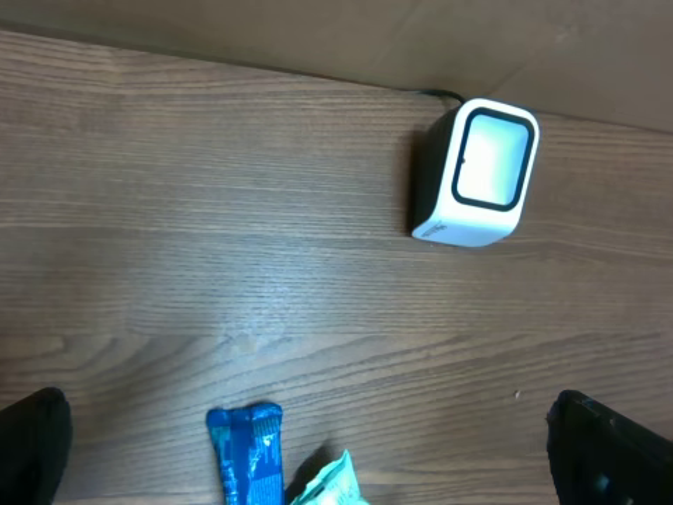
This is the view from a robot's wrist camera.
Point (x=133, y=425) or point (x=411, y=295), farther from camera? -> point (x=411, y=295)
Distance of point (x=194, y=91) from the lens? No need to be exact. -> 41cm
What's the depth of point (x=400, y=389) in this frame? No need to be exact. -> 44cm
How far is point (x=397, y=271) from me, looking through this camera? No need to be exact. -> 46cm
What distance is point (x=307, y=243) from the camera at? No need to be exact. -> 43cm
